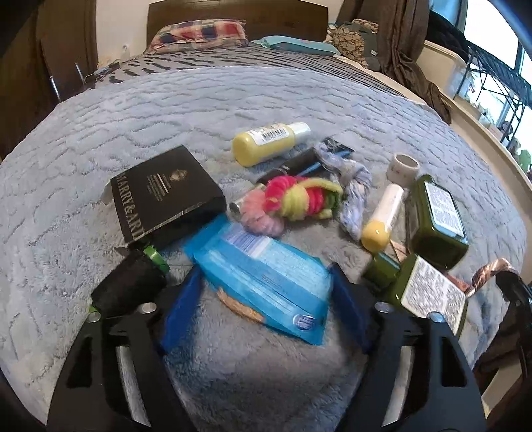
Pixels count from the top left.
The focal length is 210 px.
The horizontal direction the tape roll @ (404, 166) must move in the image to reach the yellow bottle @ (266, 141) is left.
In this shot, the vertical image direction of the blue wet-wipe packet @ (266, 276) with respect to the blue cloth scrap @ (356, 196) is down.
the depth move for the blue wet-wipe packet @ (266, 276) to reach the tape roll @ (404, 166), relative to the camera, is farther
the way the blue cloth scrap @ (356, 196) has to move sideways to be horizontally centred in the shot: left.
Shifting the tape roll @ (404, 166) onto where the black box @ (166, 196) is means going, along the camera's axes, 8 inches left, 1 inch down and 2 inches back.
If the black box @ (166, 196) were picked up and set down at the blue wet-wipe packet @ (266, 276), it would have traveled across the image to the right.
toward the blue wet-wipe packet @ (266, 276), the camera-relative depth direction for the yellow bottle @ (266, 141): closer
